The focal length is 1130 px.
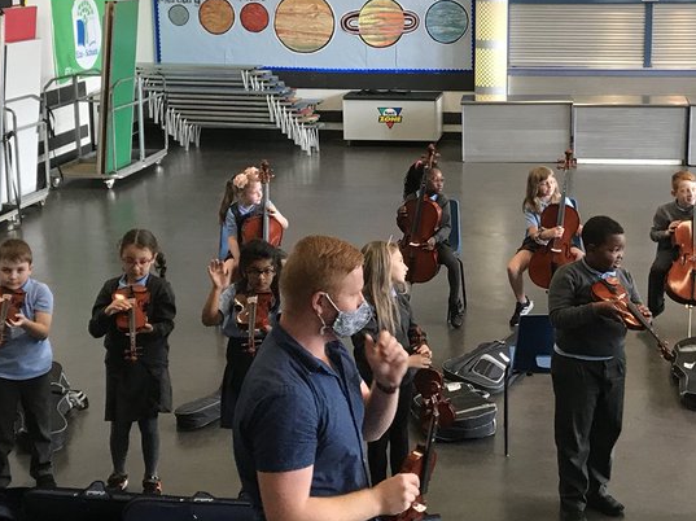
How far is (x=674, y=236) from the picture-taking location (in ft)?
22.4

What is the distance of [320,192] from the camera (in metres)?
12.2

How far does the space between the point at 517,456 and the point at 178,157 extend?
9766 mm

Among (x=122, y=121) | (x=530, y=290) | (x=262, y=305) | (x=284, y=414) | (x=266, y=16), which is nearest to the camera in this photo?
(x=284, y=414)

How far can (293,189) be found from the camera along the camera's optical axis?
12.4 meters

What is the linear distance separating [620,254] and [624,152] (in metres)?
9.23

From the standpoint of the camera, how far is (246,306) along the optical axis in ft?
16.7

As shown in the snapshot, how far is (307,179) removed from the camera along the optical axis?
13.0 m

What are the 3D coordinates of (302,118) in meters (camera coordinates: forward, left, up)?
(14.69, 0.58, 1.85)

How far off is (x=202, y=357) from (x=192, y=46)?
30.6 ft

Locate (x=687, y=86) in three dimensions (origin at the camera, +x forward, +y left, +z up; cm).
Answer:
(1429, -443, 227)

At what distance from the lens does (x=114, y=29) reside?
12939 mm

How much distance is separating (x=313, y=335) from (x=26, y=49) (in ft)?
31.7

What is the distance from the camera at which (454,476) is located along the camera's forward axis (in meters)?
5.65

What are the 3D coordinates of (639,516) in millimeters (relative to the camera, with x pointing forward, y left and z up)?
(5149, -1341, -1173)

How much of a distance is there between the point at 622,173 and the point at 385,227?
404 cm

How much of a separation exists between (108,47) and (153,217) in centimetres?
254

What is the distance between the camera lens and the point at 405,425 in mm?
5670

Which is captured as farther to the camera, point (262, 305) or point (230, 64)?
point (230, 64)

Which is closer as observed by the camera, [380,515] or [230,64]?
[380,515]

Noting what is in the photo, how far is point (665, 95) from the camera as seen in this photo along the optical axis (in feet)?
46.8

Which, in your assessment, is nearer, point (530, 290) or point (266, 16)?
point (530, 290)

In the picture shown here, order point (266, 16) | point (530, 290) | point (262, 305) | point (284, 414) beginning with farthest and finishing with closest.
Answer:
1. point (266, 16)
2. point (530, 290)
3. point (262, 305)
4. point (284, 414)
